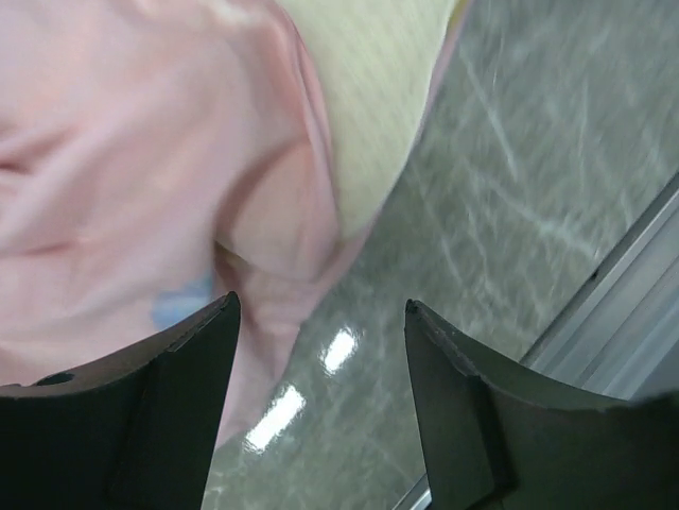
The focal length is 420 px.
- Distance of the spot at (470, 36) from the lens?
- 13.2 inches or so.
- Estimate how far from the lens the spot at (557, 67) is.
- It's 13.6 inches away.
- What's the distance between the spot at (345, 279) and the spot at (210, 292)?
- approx 4.3 inches
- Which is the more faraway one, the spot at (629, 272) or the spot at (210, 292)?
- The spot at (629, 272) lies farther out.
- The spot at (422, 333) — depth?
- About 4.8 inches.
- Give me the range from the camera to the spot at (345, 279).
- Close to 12.8 inches.
